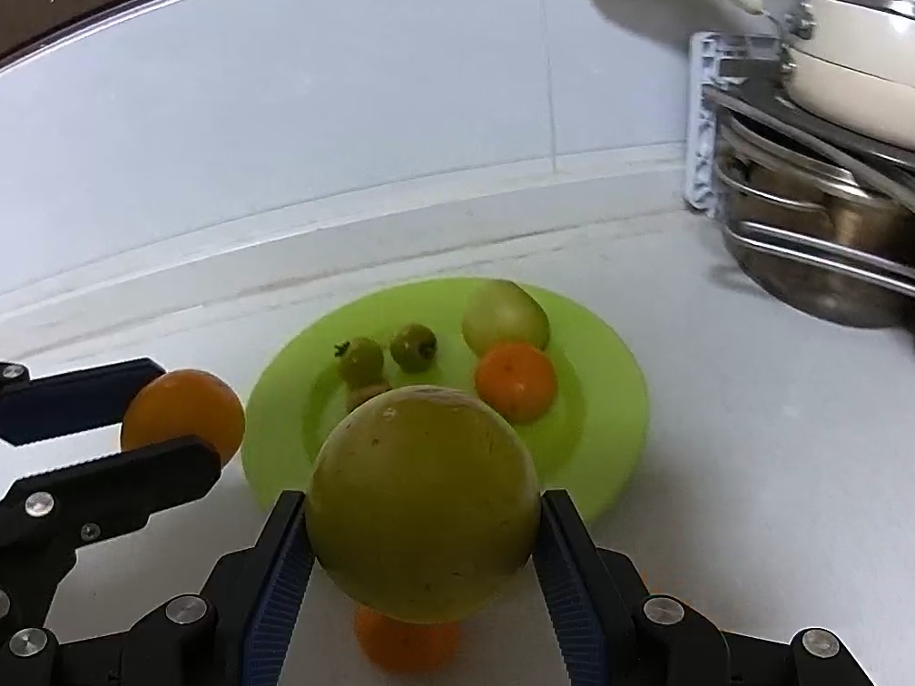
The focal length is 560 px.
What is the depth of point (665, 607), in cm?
7.4
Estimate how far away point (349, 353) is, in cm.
32.2
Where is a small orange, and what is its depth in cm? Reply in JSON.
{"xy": [175, 406], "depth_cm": 13.7}
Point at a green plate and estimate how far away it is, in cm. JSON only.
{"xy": [588, 442], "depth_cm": 26.8}
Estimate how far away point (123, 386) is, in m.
0.145
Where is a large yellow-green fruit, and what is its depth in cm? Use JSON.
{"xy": [422, 512], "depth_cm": 9.3}
